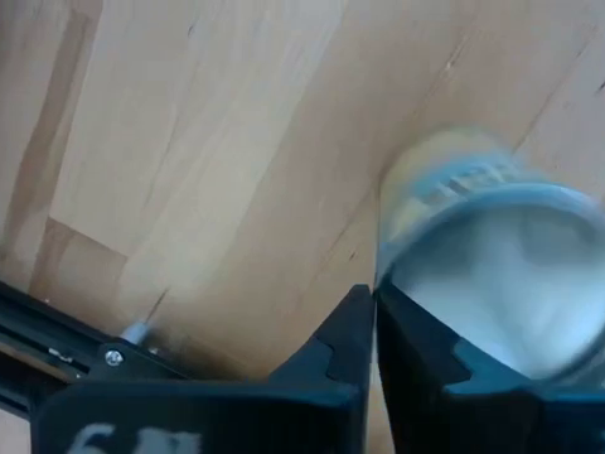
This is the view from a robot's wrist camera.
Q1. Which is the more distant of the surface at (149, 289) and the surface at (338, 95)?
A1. The surface at (149, 289)

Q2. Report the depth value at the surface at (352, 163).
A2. Approx. 19.1 centimeters

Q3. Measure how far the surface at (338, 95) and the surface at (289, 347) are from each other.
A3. Approx. 14.2 centimeters

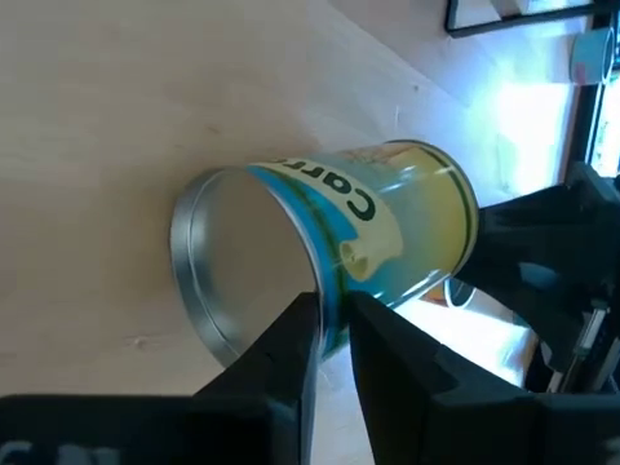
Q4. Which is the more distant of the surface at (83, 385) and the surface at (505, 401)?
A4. The surface at (83, 385)

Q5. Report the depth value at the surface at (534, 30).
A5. Approx. 40.8 centimeters

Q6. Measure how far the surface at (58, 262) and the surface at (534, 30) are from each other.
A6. Approx. 45.6 centimeters

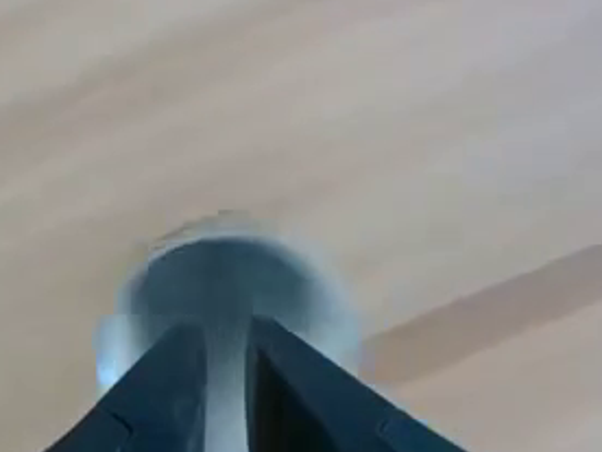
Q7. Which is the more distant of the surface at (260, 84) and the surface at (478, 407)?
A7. The surface at (478, 407)

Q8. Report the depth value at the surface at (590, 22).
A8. Approx. 29.7 centimeters

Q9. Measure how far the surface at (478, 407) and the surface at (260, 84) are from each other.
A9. Approx. 18.0 centimeters

